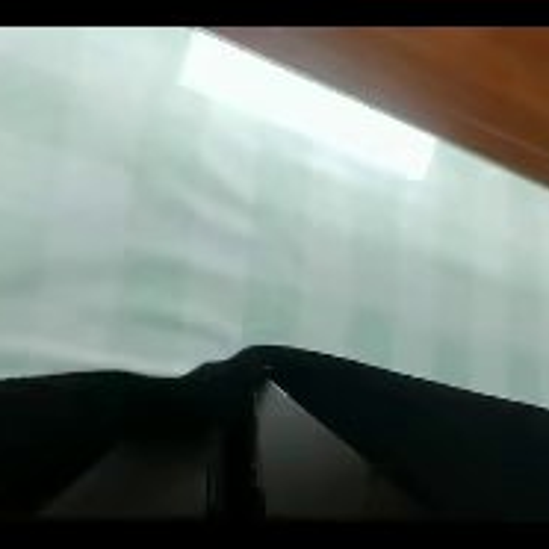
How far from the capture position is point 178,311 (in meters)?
0.382

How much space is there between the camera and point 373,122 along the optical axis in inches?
19.60

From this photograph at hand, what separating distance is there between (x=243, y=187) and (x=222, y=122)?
41 mm

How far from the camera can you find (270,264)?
16.66 inches

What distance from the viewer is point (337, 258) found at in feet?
1.491

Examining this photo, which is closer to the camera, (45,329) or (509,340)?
(45,329)

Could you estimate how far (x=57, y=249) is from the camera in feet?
1.150

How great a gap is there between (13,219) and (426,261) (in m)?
0.284

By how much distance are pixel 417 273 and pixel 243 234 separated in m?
0.142

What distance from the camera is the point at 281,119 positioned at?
0.451 metres

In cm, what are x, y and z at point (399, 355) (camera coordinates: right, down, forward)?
(8.2, 5.3, 46.8)

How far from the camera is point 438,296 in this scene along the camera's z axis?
501mm

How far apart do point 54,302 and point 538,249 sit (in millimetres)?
399

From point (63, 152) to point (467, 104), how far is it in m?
0.333

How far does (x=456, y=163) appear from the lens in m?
0.541

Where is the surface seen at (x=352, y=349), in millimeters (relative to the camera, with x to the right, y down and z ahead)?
(49, 47, 448)

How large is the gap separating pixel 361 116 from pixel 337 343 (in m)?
0.162

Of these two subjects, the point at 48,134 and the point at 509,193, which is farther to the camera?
the point at 509,193

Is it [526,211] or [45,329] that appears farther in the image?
[526,211]

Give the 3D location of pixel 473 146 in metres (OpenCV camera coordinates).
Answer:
(0.153, -0.099, 0.554)

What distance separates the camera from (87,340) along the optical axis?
0.349 m
